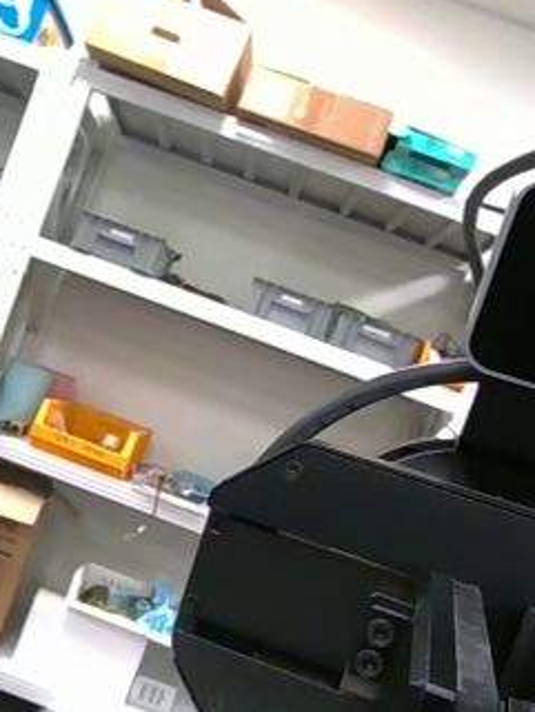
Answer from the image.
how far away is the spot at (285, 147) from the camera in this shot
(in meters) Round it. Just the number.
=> 2.2
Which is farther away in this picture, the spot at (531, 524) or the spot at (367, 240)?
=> spot at (367, 240)
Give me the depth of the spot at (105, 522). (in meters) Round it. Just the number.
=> 2.5
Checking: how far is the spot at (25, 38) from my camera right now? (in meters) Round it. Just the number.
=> 2.3
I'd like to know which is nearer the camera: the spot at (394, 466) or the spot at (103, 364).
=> spot at (394, 466)
